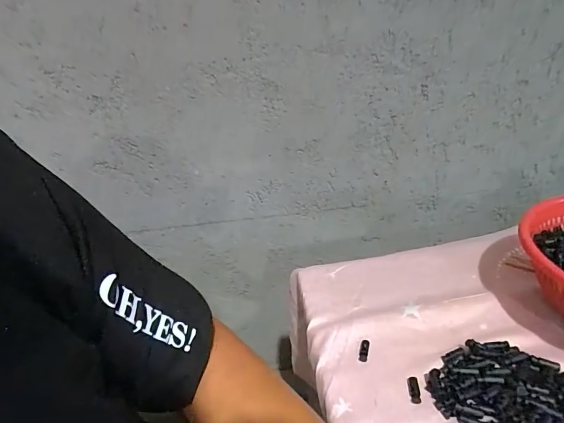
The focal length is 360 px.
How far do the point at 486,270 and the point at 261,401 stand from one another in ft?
1.27

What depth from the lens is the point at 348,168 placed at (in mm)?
765

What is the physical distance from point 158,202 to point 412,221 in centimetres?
57.1

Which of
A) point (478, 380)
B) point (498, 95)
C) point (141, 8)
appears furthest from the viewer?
point (498, 95)

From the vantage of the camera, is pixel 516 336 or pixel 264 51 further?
pixel 264 51

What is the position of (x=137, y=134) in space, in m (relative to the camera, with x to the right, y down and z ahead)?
(-0.280, -0.149, 0.710)

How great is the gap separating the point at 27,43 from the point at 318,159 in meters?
0.55

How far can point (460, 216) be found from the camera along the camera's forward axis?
844mm

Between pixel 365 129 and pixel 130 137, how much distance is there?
18.32 inches

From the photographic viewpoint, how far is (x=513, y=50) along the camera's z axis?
2.221ft

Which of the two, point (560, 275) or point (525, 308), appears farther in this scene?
point (525, 308)

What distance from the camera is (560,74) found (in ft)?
2.33

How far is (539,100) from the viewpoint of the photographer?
741 millimetres

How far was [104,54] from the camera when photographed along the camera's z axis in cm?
63.8

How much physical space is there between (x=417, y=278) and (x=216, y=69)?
0.49m

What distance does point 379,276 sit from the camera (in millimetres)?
516

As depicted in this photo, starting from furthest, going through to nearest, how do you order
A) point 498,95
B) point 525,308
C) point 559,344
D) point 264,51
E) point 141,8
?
point 498,95, point 264,51, point 141,8, point 525,308, point 559,344

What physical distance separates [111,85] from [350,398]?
0.64m

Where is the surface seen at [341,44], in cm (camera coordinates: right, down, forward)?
(11.6, -32.3, 70.2)

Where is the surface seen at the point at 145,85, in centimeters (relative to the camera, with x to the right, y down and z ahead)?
(-24.8, -23.0, 66.7)

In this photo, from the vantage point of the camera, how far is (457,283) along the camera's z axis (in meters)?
0.49

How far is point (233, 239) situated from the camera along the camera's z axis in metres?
0.84

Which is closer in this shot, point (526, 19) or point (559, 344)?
point (559, 344)
